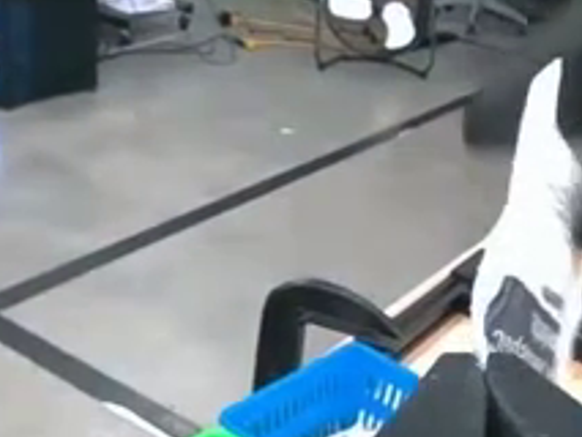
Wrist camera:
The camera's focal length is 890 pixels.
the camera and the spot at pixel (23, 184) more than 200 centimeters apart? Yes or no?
Yes

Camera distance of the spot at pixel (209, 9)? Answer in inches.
Approximately 201 inches

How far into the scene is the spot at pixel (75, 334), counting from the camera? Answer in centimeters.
Approximately 217 centimeters

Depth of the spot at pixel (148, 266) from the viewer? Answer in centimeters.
Approximately 249 centimeters

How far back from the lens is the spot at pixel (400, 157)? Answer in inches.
Approximately 136 inches

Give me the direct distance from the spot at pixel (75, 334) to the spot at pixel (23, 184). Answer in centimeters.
Approximately 90 centimeters

